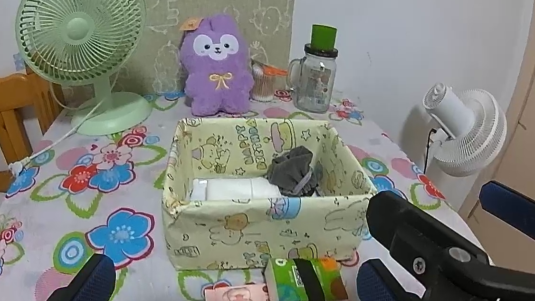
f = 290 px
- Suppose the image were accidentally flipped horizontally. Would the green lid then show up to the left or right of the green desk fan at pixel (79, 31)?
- left
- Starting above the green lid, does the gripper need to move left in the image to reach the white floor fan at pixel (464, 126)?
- no
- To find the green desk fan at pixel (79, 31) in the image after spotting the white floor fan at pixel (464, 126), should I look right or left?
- left
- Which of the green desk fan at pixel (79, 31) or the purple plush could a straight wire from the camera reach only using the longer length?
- the purple plush
